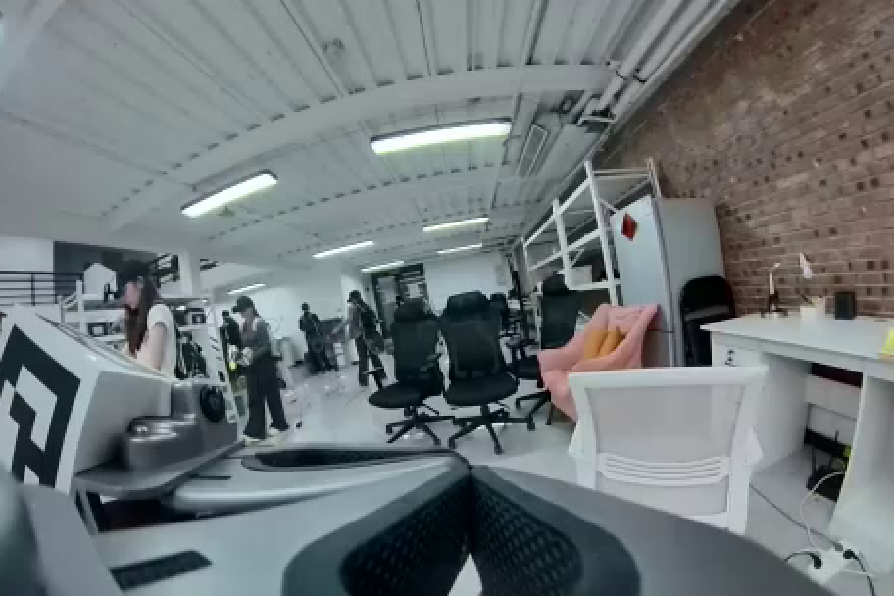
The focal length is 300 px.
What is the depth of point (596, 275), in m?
3.309
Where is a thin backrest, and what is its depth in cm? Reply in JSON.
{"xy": [667, 442], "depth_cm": 65.5}
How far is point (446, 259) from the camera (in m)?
5.020
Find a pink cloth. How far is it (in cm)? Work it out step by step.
Pixel: (563, 361)
Opposite edges: (550, 390), (656, 306)
Size in the image = sqrt((656 - 550)^2 + (390 - 306)^2) = 135 px
Actual size ≈ 88.5 cm
Distance from the camera = focal length * actual size / size in the image = 300 * 88.5 / 135 = 196.7 cm
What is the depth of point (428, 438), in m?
2.322
